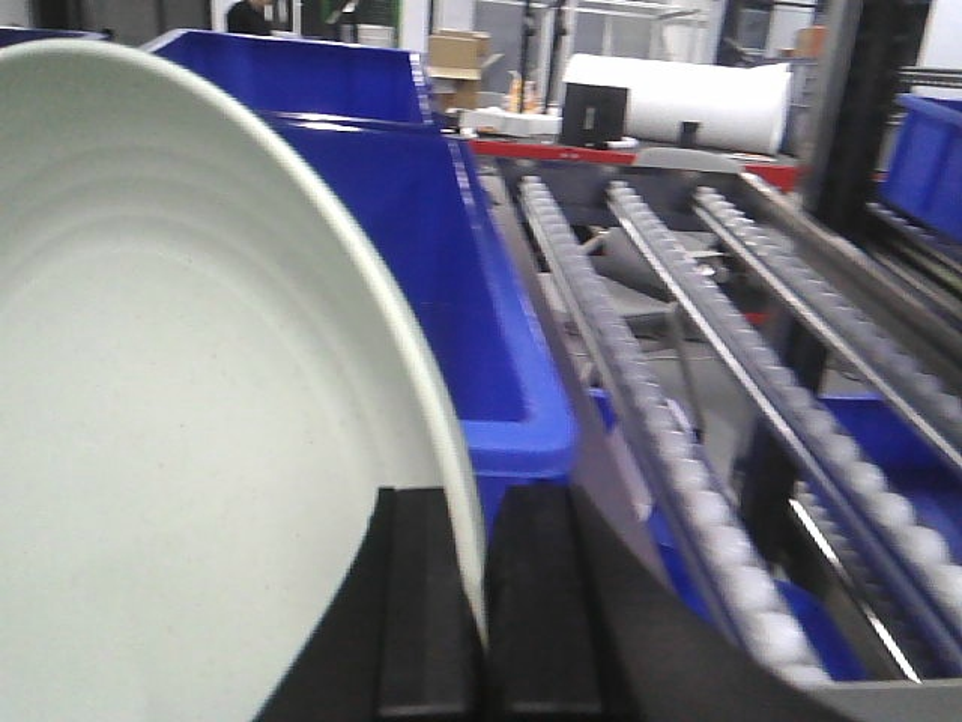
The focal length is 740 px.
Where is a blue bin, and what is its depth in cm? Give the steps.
Pixel: (923, 181)
Opposite edges: (921, 97), (921, 220)
Size in pixels = 220 - 97 = 123 px
Physical size ~ 17.5 cm
Depth = focal length * physical size / size in pixels = 740 * 17.5 / 123 = 105.3 cm
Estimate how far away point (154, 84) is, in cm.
14.8
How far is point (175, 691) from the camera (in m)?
0.17
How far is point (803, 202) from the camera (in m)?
1.09
